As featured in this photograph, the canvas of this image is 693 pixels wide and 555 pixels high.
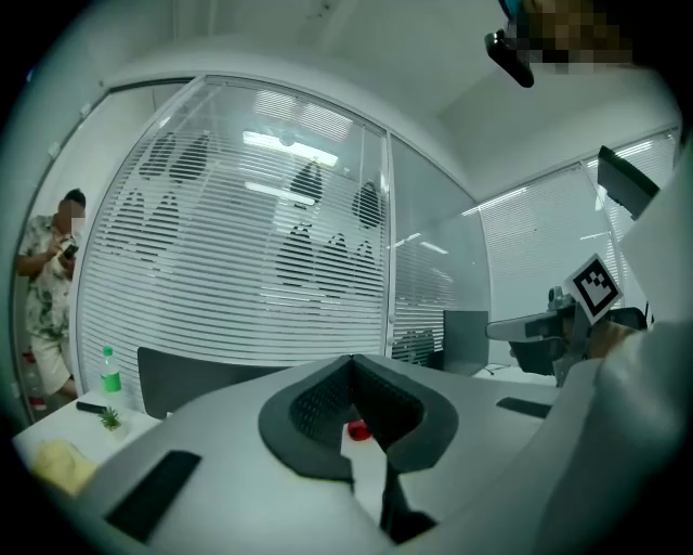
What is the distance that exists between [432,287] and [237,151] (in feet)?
3.71

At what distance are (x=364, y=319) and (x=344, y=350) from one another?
144 millimetres

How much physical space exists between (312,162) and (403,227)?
1.766ft

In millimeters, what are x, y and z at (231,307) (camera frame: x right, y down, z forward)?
(-360, 94, 439)

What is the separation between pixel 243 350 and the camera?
1.410 feet

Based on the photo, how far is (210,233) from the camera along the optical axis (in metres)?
0.43

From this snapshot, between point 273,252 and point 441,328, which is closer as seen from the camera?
point 273,252

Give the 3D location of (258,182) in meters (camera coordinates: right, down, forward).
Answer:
(-0.339, -0.358, 0.525)

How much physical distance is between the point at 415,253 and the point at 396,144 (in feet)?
2.54

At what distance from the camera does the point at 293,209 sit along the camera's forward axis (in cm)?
58.2

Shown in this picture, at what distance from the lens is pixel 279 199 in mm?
559

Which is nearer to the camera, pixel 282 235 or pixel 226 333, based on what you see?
pixel 226 333

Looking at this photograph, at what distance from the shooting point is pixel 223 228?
1.497ft

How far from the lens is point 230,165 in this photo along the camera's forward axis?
0.47 meters

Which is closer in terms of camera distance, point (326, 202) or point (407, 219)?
point (326, 202)

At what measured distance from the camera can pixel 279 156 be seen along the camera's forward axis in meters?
0.57

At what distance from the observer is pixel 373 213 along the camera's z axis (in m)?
0.75

